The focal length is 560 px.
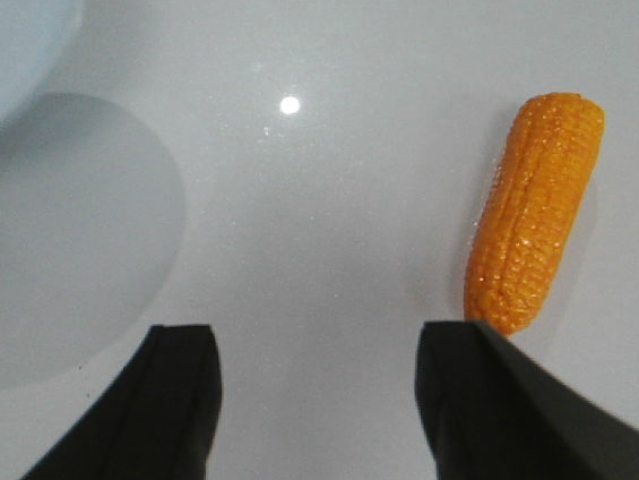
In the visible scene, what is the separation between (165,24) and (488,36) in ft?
0.68

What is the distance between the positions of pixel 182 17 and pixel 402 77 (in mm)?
150

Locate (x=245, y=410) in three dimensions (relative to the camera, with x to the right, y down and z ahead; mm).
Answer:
(-37, 86, 288)

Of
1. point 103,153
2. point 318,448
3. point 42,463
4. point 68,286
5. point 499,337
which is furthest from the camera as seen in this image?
point 103,153

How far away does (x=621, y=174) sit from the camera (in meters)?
0.32

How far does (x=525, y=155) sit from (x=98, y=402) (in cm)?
24.2

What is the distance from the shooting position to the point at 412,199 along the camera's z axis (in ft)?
1.04

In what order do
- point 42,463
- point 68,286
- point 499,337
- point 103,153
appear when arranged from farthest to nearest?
1. point 103,153
2. point 68,286
3. point 499,337
4. point 42,463

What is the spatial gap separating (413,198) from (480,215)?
0.04 metres

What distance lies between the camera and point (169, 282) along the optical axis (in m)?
0.31

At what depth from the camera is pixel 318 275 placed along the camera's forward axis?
1.004 feet

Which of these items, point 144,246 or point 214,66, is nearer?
point 144,246

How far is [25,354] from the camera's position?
0.30 meters

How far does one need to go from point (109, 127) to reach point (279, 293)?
0.491 ft

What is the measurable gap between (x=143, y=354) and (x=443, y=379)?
5.3 cm

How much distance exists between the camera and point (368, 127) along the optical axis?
1.087 feet

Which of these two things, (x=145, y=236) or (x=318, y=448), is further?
(x=145, y=236)

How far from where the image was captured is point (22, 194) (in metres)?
0.33

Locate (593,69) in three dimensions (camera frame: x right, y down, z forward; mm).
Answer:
(163, -102, 335)

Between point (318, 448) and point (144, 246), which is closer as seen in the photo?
point (318, 448)

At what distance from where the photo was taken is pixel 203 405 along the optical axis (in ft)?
0.32

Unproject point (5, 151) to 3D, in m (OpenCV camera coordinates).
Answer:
(-0.192, -0.054, 0.335)

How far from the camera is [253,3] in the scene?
0.36 meters
